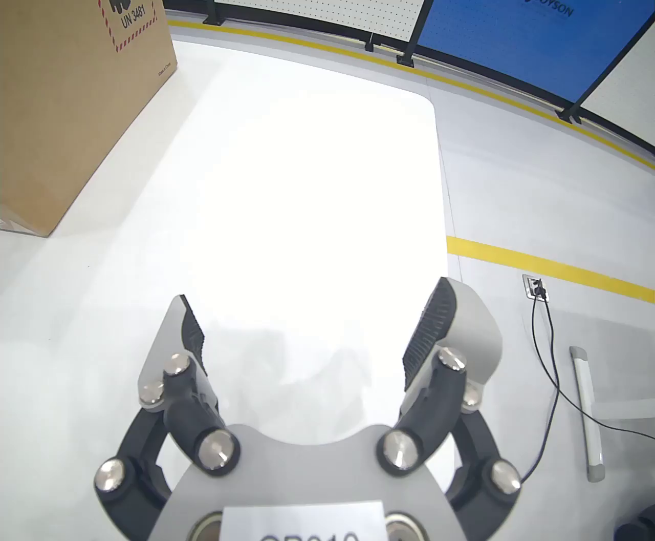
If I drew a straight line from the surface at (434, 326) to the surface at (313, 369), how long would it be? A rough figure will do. It's about 0.13m.
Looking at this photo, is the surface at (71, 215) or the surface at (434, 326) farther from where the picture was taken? I think the surface at (71, 215).
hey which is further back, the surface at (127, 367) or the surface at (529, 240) Probably the surface at (529, 240).
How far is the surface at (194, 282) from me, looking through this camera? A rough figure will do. 0.21m or so.
